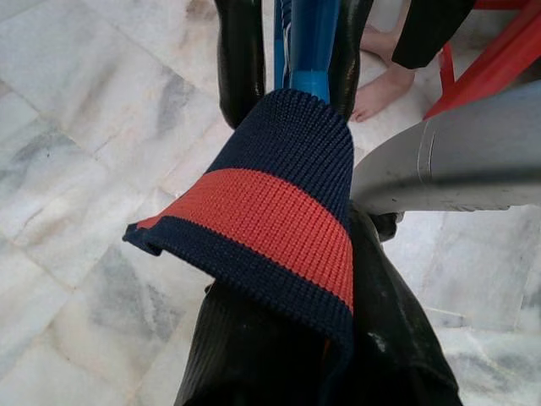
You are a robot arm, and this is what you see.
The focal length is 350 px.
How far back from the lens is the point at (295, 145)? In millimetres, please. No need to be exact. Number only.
63
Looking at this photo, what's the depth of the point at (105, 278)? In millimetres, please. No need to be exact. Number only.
805
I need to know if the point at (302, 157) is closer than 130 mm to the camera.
yep
